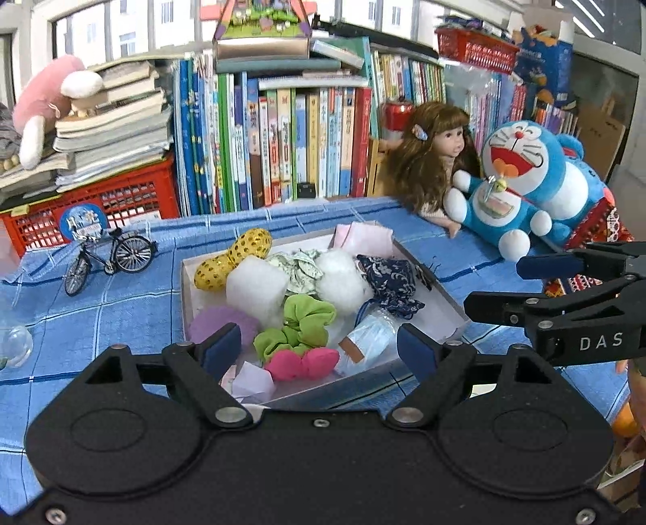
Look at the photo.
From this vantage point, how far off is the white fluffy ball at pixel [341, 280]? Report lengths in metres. The depth at the white fluffy ball at pixel [341, 280] is 0.331 m.
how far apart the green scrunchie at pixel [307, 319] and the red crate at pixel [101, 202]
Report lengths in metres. As the crow flies, the green scrunchie at pixel [307, 319] to the red crate at pixel [101, 202] is 0.396 m.
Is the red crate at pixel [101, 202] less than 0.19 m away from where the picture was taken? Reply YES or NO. NO
